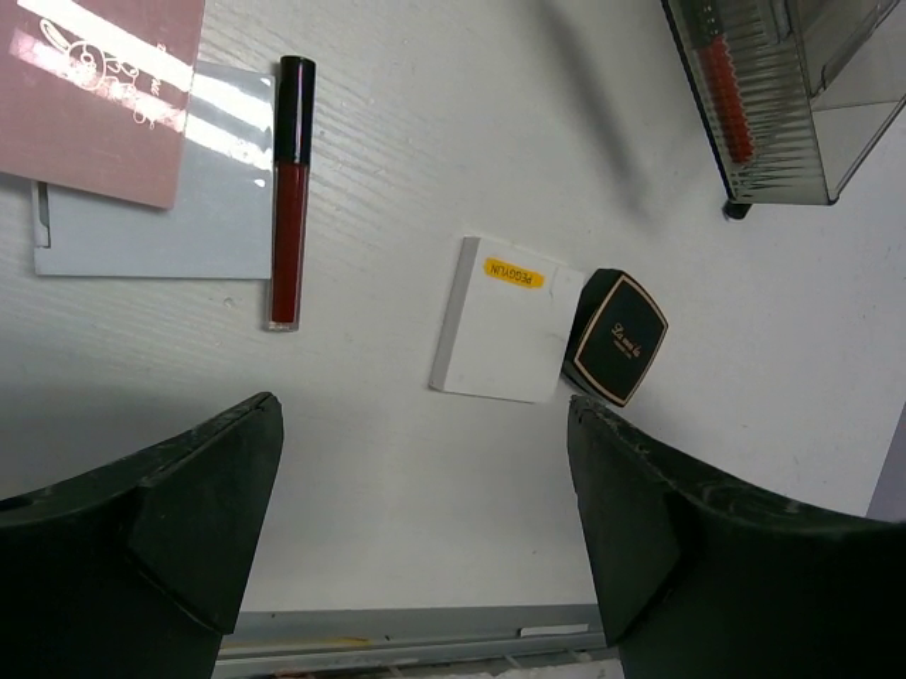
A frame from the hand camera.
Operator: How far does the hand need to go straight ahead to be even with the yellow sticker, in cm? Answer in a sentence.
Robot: It's 12.2cm.
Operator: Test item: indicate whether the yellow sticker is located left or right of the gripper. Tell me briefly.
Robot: Right, judging by the image.
